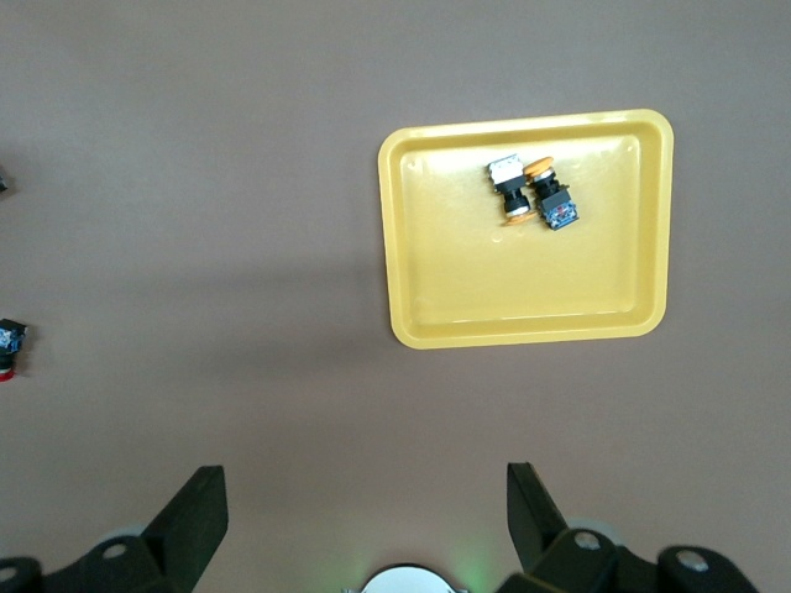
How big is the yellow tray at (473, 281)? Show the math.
Actual size ≈ 33.1 cm
Edges: (385, 242), (669, 220)
Size in the image = √((669 − 385)² + (242 − 220)²) = 285 px
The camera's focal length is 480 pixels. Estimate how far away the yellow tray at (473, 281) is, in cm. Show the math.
Distance from the camera = focal length × actual size / size in the image = 480 × 33.1 / 285 = 55.7 cm
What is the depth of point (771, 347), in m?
0.603
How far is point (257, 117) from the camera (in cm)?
57.0
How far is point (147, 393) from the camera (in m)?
0.658
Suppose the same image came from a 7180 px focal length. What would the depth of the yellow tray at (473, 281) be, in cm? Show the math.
Distance from the camera = focal length × actual size / size in the image = 7180 × 33.1 / 285 = 833.9 cm
